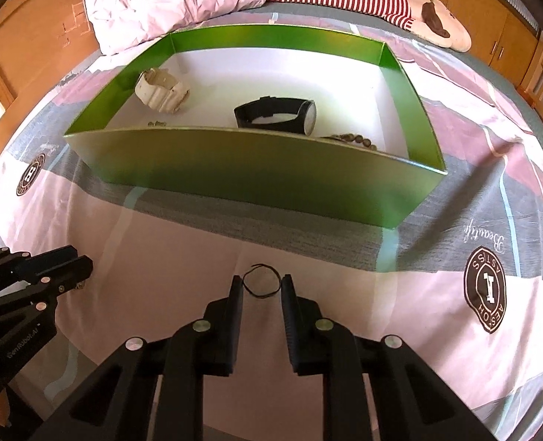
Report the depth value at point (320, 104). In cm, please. 22.1 centimeters
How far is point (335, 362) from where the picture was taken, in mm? 58 millimeters
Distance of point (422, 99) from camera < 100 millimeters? No
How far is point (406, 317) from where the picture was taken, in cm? 12.9 centimeters
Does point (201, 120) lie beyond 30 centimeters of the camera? No
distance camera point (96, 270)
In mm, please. 143 millimeters
